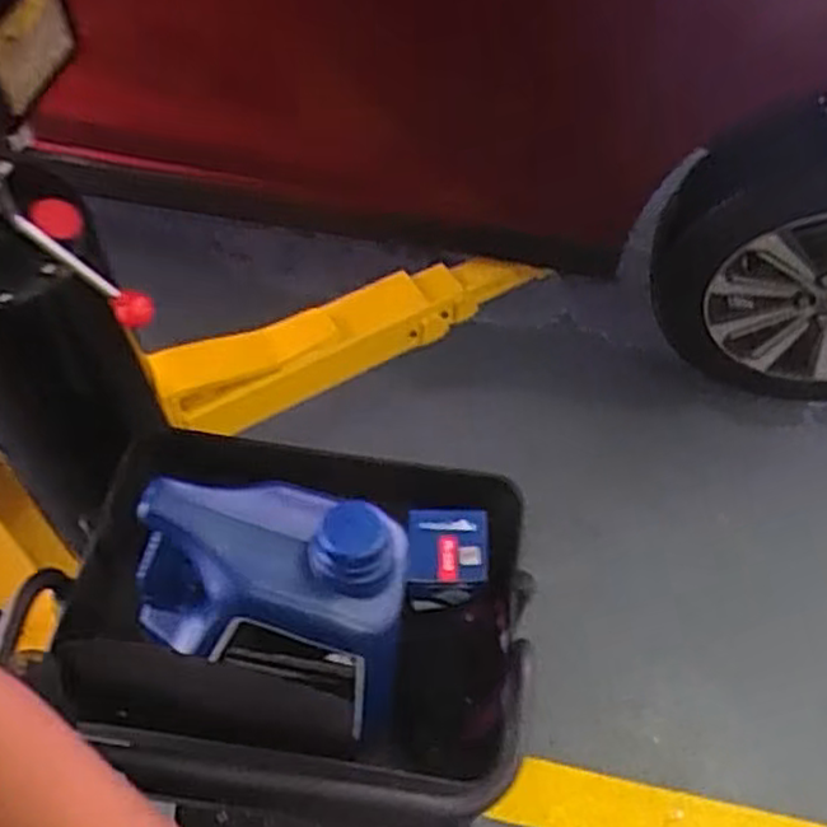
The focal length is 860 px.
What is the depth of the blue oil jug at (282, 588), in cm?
67.2
